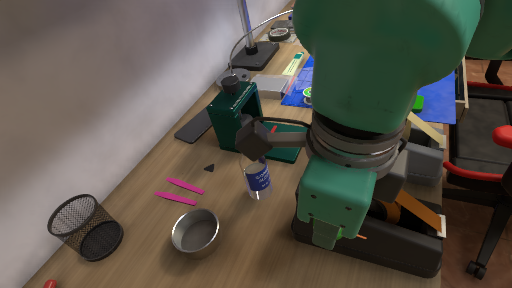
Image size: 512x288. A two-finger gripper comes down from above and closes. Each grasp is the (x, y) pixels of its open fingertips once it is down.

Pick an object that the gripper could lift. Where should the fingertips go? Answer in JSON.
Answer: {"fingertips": [[237, 188], [280, 174]]}

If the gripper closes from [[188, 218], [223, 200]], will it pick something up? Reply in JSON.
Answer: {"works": false, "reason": "finger_hits_object"}

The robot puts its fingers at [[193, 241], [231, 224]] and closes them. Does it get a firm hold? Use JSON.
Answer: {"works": true}

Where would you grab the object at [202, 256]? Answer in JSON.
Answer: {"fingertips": [[179, 257], [226, 231]]}

